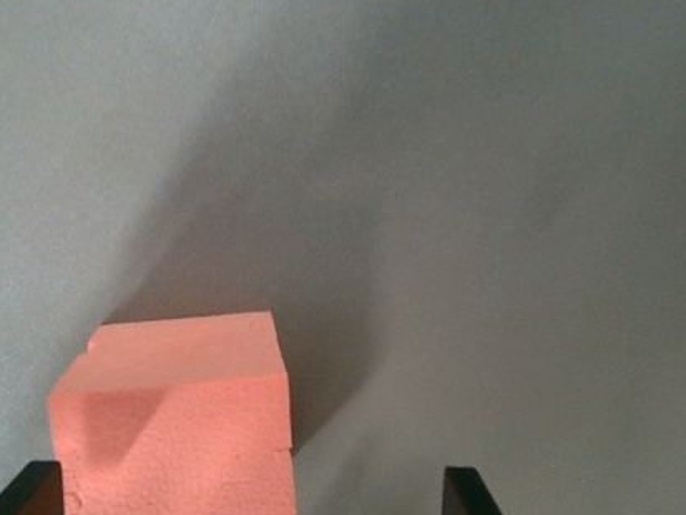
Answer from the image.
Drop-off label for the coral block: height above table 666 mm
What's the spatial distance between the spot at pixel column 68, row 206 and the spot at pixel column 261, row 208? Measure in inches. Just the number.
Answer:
2.4
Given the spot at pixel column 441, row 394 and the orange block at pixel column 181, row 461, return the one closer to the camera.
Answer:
orange block at pixel column 181, row 461
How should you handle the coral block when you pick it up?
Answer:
Centre your fingers on opposite sides of it and close them gently so you don't dent it.
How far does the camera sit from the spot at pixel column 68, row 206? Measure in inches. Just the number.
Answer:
7.9
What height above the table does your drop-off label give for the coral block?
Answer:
666 mm
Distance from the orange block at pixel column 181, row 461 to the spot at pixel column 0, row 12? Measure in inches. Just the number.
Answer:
5.6
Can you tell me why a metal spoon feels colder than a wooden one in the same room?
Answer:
Metal conducts heat away from the hand faster than wood does, so it feels colder at the same temperature.
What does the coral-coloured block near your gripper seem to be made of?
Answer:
It looks like it is made of foam.
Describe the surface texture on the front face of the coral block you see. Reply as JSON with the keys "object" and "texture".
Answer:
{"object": "coral block", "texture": "dimpled"}
